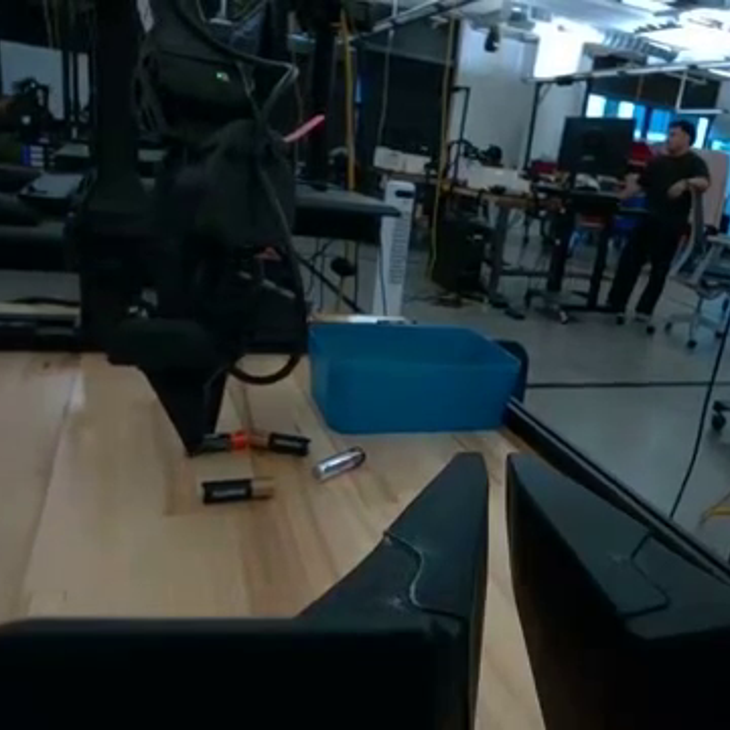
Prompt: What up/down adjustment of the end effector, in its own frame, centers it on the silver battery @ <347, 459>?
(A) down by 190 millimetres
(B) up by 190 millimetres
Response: A

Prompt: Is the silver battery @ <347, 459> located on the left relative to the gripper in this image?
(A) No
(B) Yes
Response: B

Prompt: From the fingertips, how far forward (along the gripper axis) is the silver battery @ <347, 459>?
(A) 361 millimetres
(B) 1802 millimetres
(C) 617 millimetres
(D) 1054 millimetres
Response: A

